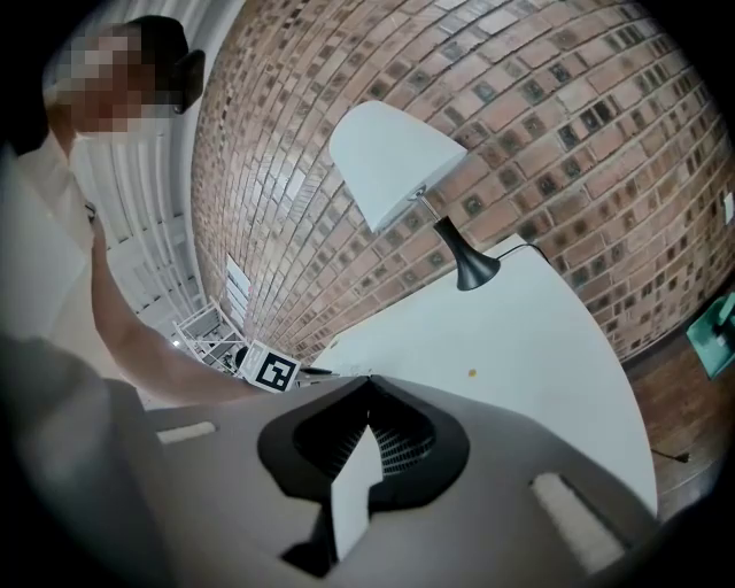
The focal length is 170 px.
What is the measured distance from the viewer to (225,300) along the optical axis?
162.7 cm

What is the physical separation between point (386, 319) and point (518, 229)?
42.2 cm

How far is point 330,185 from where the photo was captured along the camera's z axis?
46.6 cm

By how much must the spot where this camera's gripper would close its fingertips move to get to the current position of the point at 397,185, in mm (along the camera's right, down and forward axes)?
(44, -191, 96)

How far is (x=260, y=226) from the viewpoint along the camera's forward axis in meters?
0.708

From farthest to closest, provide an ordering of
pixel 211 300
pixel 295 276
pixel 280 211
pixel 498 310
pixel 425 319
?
pixel 211 300 > pixel 295 276 > pixel 280 211 > pixel 425 319 > pixel 498 310

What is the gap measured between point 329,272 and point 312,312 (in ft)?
0.988

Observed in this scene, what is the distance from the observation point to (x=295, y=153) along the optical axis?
0.449 meters

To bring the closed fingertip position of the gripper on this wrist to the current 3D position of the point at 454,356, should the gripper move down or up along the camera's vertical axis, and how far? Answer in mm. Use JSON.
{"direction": "down", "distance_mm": 32}

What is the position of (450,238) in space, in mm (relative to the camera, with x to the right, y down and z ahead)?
(151, -98, 294)

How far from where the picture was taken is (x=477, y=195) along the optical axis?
0.323m

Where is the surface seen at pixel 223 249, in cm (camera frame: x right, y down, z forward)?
(-108.4, -30.8, 103.6)

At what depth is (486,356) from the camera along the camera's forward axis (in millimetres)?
163

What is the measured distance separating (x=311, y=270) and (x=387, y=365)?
0.531 meters

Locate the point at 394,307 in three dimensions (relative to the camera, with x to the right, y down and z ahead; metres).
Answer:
(0.081, 0.052, 0.548)

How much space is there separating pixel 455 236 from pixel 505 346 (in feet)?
0.697

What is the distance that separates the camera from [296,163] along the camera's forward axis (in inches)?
18.42

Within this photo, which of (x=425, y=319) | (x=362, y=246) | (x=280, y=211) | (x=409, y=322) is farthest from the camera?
(x=280, y=211)

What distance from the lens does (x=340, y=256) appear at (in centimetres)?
59.0

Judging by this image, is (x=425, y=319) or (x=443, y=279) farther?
(x=443, y=279)

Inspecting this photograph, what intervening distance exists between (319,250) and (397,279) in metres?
0.308

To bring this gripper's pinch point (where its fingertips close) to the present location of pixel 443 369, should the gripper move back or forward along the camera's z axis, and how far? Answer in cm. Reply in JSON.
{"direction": "forward", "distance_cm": 9.0}

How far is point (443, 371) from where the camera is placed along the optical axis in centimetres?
19.4

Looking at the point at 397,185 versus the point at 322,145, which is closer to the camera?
the point at 397,185

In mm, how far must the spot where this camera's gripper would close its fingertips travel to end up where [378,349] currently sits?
288

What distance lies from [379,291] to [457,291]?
29.7 cm

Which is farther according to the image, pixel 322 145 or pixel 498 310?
pixel 322 145
